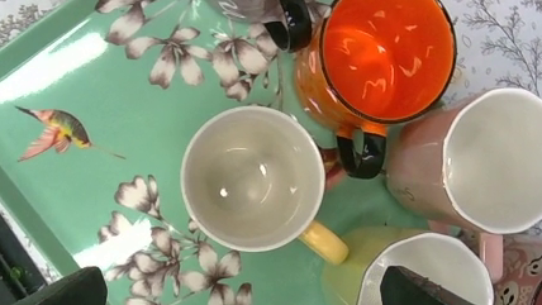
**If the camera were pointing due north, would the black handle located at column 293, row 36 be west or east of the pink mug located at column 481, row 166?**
west

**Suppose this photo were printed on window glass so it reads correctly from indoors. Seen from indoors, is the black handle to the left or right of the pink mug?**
left

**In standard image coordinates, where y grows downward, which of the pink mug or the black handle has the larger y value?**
the pink mug

